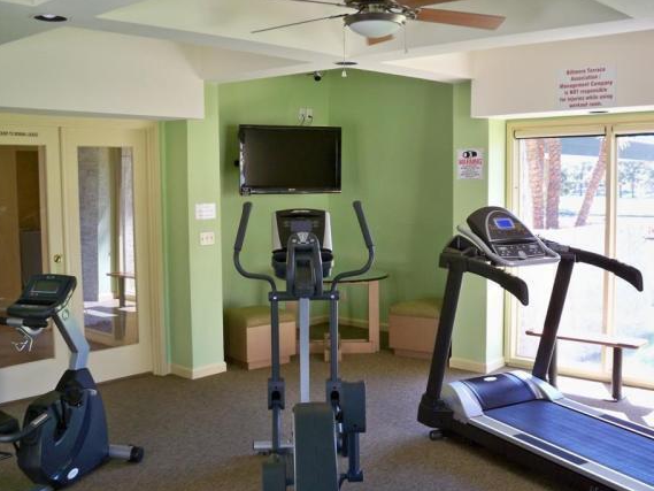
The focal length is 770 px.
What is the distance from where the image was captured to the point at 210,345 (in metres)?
6.54

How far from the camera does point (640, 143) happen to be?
5942mm

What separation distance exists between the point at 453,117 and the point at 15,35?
371cm

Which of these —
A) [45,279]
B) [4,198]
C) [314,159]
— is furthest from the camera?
[314,159]

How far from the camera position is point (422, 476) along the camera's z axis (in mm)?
4424

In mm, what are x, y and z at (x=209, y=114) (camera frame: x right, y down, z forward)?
(-966, -1079, 6357)

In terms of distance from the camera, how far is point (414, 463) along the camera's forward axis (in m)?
4.61

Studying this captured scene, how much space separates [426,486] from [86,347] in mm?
2117

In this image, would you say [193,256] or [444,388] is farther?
[193,256]

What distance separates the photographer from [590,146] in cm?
619

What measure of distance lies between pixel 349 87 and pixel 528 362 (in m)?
3.32

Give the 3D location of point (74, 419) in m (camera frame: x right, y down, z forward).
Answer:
(-1.40, 0.96, 4.27)

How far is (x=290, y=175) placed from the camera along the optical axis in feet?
23.6

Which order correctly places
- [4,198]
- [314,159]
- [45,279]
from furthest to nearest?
[314,159] → [4,198] → [45,279]

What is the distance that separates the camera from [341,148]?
8050 millimetres

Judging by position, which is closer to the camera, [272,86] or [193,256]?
[193,256]

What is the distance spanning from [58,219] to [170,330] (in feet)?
4.45

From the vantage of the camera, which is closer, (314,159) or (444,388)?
(444,388)

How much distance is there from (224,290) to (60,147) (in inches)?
84.0

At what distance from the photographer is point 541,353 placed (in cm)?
528

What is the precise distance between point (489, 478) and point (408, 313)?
2.70m

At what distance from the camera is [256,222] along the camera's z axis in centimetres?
760

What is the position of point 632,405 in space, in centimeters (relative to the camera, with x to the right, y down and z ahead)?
(221, 115, 557)
